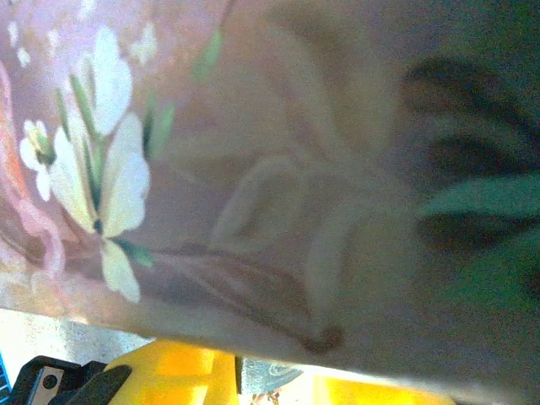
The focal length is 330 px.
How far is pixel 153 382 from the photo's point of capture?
0.190ft

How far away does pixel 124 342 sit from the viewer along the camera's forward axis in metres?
0.234

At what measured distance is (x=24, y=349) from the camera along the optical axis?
0.387 meters

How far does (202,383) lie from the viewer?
2.28 inches

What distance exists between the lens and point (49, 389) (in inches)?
5.67

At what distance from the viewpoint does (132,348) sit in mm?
229

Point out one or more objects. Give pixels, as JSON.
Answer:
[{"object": "pink flower-print tin", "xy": [279, 169]}]
